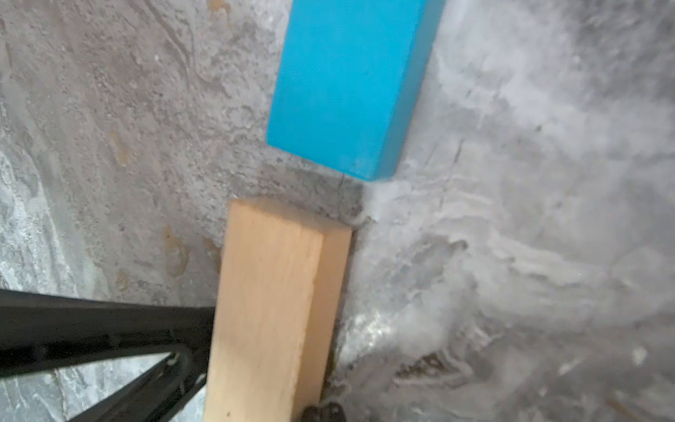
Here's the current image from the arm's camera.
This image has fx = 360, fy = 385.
Q: distance from camera to the tan block at pixel <271, 349>? A rough figure will do.
A: Seen from the camera, the tan block at pixel <271, 349> lies at a depth of 9 cm.
Q: What depth does the camera see the point at <188, 169> at? A rough figure will do.
A: Along the camera's viewing axis, the point at <188, 169> is 12 cm out.
Q: Which one is farther, camera-wise: the point at <88, 244> or the point at <530, 126>?
A: As for the point at <88, 244> and the point at <530, 126>, the farther away is the point at <88, 244>.
Q: How far off is the tan block at pixel <271, 349> from the point at <188, 169>? A rough figure will do.
A: The Euclidean distance from the point at <188, 169> to the tan block at pixel <271, 349> measures 6 cm.
Q: Quick check: how far is the point at <552, 374> from the point at <530, 126>? A rough figure will do.
A: The point at <552, 374> and the point at <530, 126> sit about 5 cm from each other.
Q: How far is the point at <330, 57> from me, looking through this camera? A rough figure will do.
A: The estimated depth of the point at <330, 57> from the camera is 8 cm.
Q: i need the depth for the point at <434, 212>
A rough figure will do.
A: The camera is separated from the point at <434, 212> by 8 cm.
Q: If I drew a straight line from the point at <330, 57> to the point at <633, 53>, how long would it be? A rough figure will do.
A: The real-world distance between the point at <330, 57> and the point at <633, 53> is approximately 6 cm.
